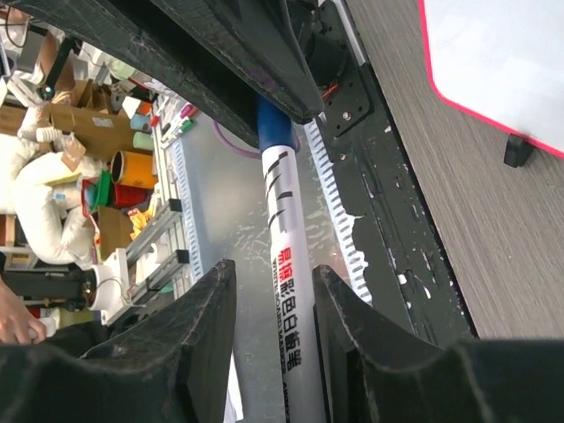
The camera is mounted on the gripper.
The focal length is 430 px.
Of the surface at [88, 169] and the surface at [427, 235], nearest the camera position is the surface at [427, 235].
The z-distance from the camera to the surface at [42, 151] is 3.2 m.
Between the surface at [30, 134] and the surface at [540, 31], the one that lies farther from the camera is the surface at [30, 134].
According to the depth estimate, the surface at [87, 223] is 3.1 m from the camera.
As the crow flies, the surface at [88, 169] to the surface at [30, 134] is 0.5 m.
